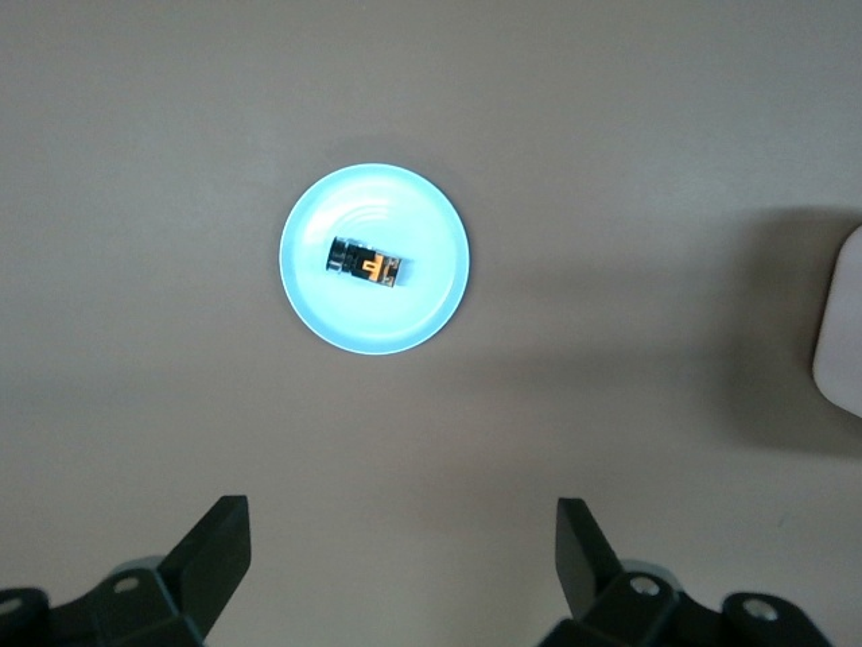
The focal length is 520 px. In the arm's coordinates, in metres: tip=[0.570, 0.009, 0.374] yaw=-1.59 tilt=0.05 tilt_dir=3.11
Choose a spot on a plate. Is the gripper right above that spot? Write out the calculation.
Plate: pixel (384, 208)
Spot straight below the gripper: (425, 340)
Error right in the image ≈ -0.039 m
Error up in the image ≈ 0.131 m
Image right, in the arm's axes = (cos(yaw), sin(yaw)) = (cos(-1.59), sin(-1.59)) = (-0.019, -1.000)
Image up, in the arm's axes = (-sin(yaw), cos(yaw)) = (1.000, -0.019)
Move = error right × image right + error up × image up = -0.039 × (-0.019, -1.000) + 0.131 × (1.000, -0.019) = (0.132, 0.037) m
New position = tip + move = (0.570, 0.009) + (0.132, 0.037) = (0.702, 0.046) m
Distance to move = √(0.132² + 0.037²) = 0.137 m
Lined up (within 0.02 m)? 0.137 ≥ 0.02, so no
